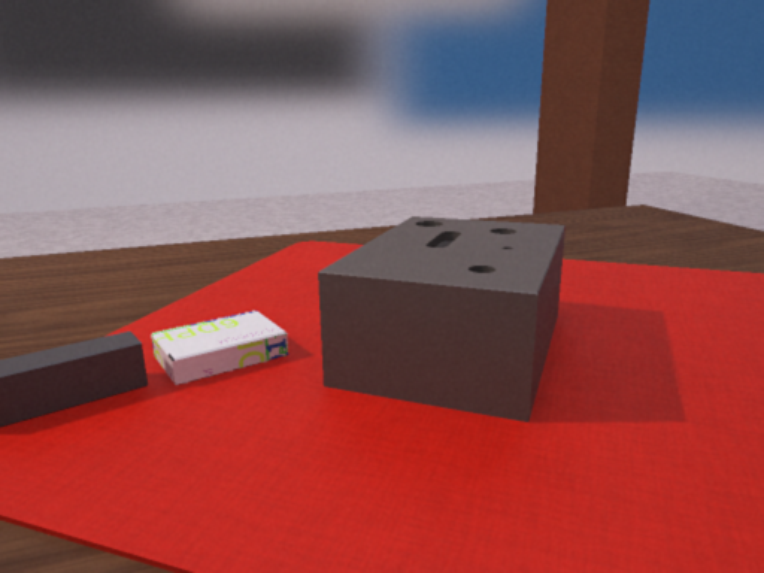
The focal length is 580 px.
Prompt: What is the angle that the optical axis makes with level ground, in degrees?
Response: 18

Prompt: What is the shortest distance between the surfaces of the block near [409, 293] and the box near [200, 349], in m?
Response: 0.03

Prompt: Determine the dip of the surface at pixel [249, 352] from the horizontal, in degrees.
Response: 90

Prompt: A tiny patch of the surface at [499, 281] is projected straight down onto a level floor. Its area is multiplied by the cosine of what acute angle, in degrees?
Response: 2

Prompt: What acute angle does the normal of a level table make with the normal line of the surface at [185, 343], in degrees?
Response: 0

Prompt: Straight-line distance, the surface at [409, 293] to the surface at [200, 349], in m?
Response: 0.10

